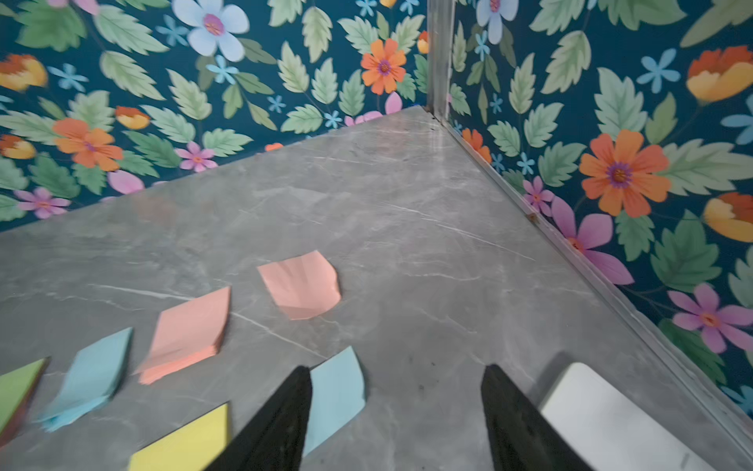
<question>Robot self-check: advance 89 mm in gripper direction; still short of the blue sheet @ column 98, row 368? (Y/N)</question>
<answer>Y.</answer>
<question>which way to nudge the arm for the curled pink page @ column 302, row 278, left or right</question>
<answer>Left.</answer>
<question>To get my fingers lined up with the blue sheet @ column 98, row 368, which way and how far do I move sideways?</question>
<answer>297 mm to the left.</answer>
